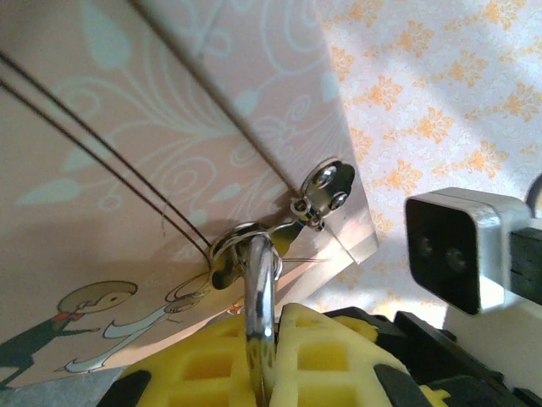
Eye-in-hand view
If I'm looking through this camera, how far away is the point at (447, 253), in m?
About 0.131 m.
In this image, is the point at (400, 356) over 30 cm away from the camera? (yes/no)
No.
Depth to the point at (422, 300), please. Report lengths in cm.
About 54.0 cm.
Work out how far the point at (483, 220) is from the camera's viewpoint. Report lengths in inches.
About 4.3 in.
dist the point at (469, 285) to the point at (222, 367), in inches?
About 3.8 in.
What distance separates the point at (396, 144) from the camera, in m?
About 0.542 m.
